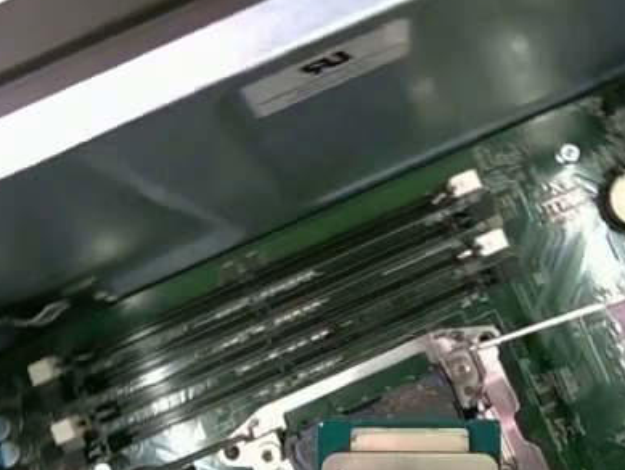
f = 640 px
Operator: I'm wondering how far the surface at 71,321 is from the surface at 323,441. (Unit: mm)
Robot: 115 mm
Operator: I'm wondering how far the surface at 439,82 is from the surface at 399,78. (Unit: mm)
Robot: 18 mm
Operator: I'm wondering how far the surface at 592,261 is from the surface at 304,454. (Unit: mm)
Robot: 117 mm
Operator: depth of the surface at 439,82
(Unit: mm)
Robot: 146 mm
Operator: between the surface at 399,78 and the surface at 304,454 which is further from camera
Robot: The surface at 304,454
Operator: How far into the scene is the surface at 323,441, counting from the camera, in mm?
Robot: 151 mm
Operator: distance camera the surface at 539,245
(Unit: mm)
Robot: 212 mm
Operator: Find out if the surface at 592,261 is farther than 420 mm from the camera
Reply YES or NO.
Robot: NO
